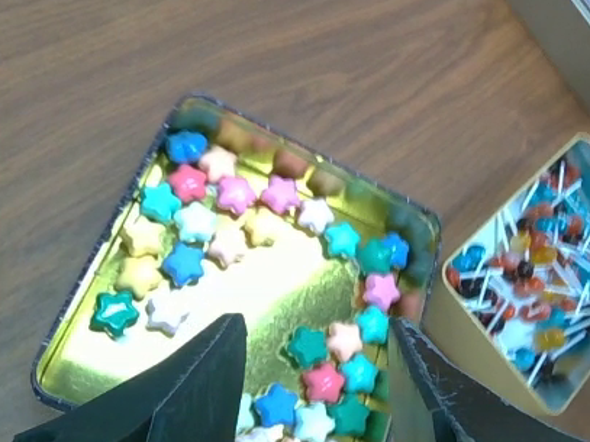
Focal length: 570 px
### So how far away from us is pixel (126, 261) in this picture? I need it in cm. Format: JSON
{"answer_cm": 30.8}

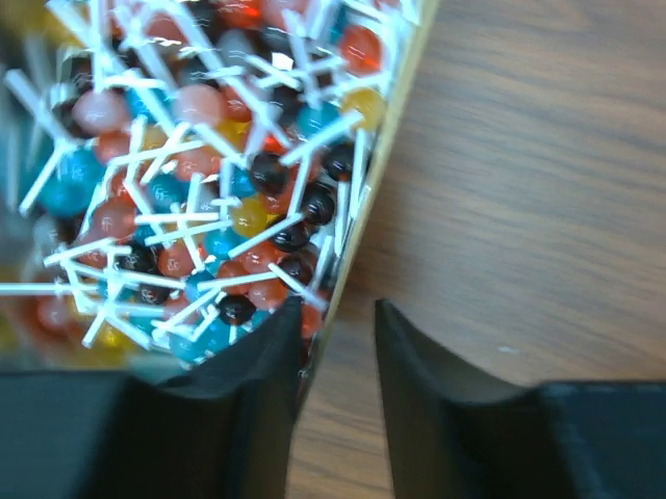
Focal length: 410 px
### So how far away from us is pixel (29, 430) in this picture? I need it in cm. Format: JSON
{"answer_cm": 3.1}

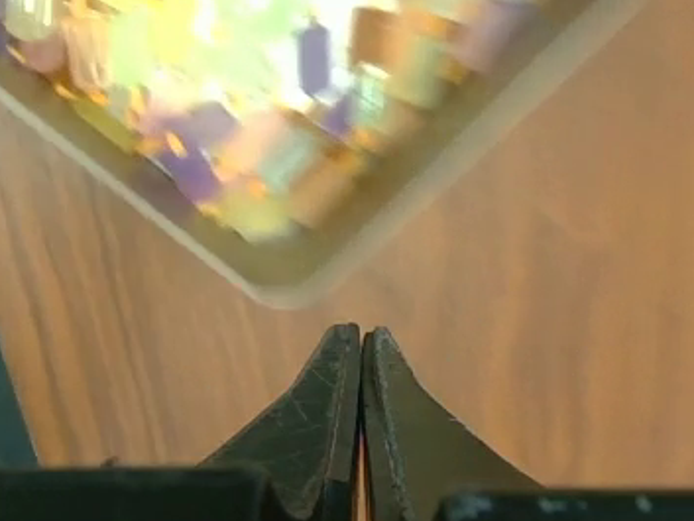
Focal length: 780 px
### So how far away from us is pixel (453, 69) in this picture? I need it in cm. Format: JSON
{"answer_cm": 30.9}

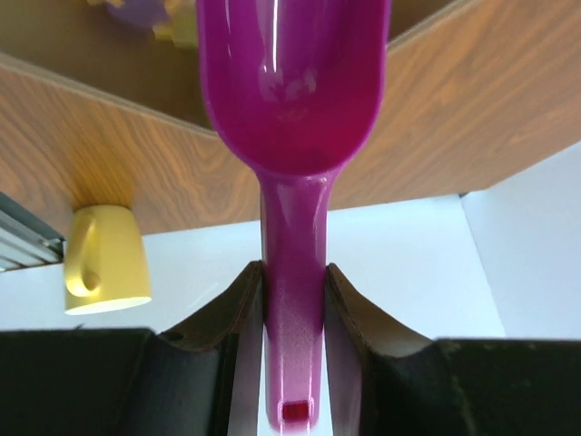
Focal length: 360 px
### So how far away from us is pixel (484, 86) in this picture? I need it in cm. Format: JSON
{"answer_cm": 30.3}

